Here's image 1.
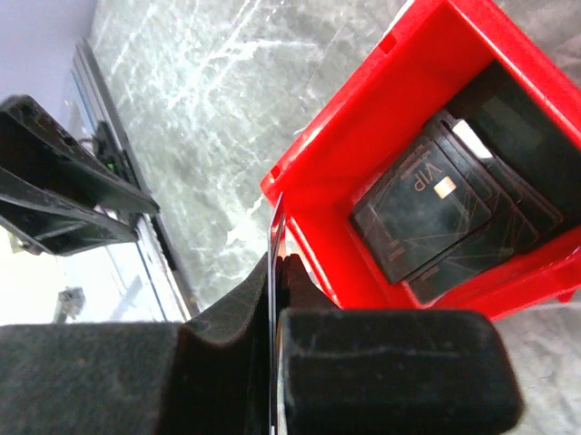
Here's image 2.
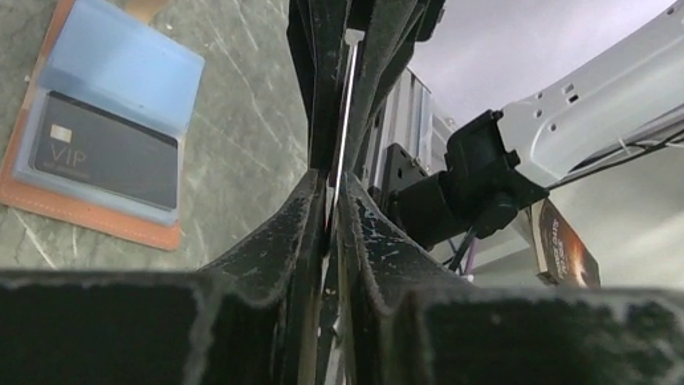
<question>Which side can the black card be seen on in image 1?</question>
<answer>Right.</answer>
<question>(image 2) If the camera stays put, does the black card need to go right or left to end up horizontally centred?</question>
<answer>Right.</answer>
